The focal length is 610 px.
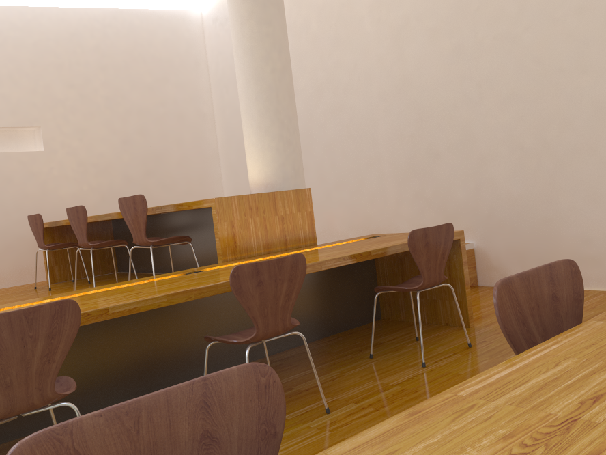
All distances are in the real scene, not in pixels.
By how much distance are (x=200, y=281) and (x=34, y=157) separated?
177 inches

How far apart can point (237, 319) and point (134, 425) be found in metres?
2.78

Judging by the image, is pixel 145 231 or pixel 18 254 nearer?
pixel 145 231

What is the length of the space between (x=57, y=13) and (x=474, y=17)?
176 inches

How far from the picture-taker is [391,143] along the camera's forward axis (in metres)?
5.73

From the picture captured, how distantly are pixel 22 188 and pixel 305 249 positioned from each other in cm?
390

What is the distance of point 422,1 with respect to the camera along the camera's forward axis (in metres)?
5.28

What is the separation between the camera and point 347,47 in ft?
19.7

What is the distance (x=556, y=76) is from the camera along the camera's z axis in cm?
449

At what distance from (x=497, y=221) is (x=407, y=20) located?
1.96 m

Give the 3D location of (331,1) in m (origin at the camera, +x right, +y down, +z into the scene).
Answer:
(0.29, -2.27, 6.08)

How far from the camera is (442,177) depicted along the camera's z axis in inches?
211

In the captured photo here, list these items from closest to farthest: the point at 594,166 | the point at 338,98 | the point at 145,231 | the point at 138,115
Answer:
the point at 145,231 < the point at 594,166 < the point at 338,98 < the point at 138,115

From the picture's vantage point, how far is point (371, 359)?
132 inches

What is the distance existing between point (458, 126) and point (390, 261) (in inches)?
63.9

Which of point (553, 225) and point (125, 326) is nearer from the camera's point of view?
point (125, 326)

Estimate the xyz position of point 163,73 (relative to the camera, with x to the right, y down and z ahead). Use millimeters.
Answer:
(-1722, -1898, 7405)

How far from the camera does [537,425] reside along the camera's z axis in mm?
767

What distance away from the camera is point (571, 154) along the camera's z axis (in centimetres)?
448

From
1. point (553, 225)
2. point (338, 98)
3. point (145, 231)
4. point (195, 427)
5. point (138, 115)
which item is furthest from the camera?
point (138, 115)

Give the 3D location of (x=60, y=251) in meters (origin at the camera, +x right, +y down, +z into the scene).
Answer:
(-2.42, 0.24, 5.99)

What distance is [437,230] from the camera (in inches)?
126

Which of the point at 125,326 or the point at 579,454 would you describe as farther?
the point at 125,326
